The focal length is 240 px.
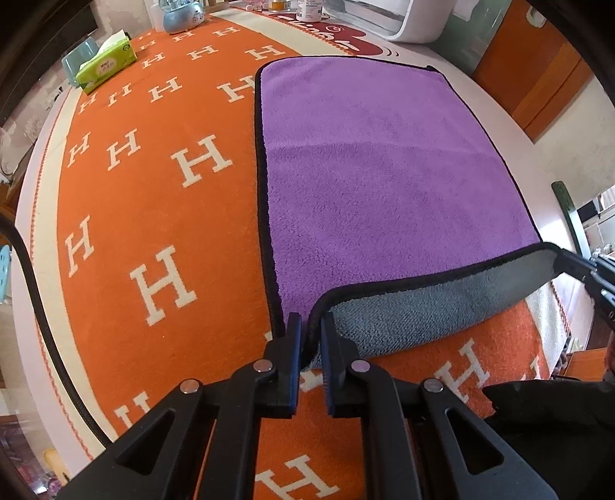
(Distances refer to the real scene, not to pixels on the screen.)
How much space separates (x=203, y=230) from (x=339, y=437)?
171 millimetres

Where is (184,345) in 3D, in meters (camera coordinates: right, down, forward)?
(-0.080, 0.056, 0.134)

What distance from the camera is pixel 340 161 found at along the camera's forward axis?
17.2 cm

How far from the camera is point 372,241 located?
0.155 m

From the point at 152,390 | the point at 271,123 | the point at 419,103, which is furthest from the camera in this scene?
the point at 419,103

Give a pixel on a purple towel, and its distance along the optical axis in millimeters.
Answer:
[377, 165], 174 millimeters

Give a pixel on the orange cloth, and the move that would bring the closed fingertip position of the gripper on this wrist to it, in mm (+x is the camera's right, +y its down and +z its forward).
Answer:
[154,200], offset (-125, -84, 31)

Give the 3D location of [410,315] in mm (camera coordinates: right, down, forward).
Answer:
(63, 33, 129)

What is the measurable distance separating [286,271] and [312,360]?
0.056 m

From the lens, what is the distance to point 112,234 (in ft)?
0.499

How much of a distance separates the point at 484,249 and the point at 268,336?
0.607ft

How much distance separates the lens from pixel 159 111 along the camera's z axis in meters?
0.193

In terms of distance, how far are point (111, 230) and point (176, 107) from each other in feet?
0.503

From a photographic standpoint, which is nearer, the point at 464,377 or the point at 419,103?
the point at 464,377

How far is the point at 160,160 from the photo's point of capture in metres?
0.173

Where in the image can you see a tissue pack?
(108, 64)

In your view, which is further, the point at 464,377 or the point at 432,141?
the point at 432,141

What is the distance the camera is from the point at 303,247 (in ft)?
0.495

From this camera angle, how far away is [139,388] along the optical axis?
122 mm

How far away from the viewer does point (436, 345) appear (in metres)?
0.142
